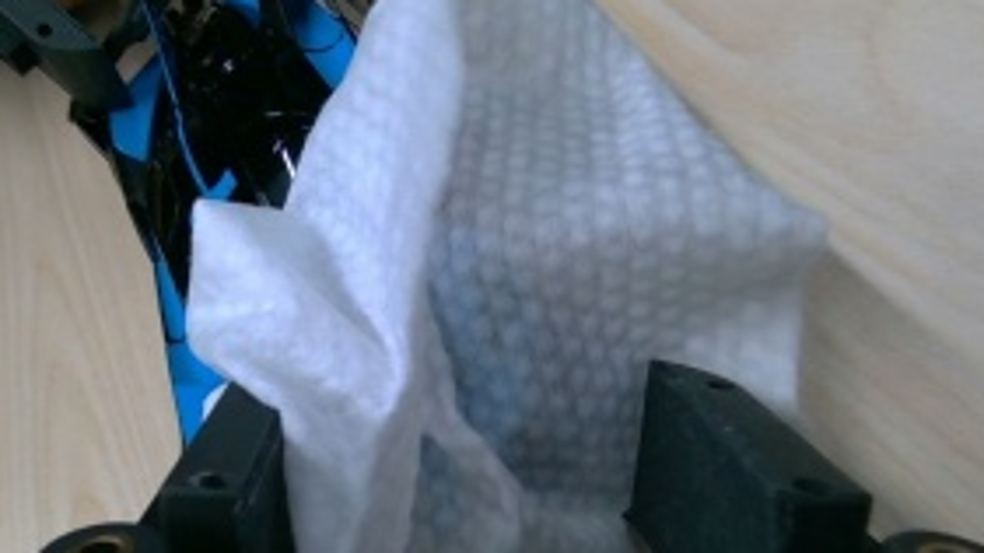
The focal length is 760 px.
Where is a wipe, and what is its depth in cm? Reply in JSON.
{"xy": [530, 239], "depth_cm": 9.0}
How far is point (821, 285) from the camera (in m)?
0.098
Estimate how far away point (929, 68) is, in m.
0.113
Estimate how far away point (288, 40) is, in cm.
15.3
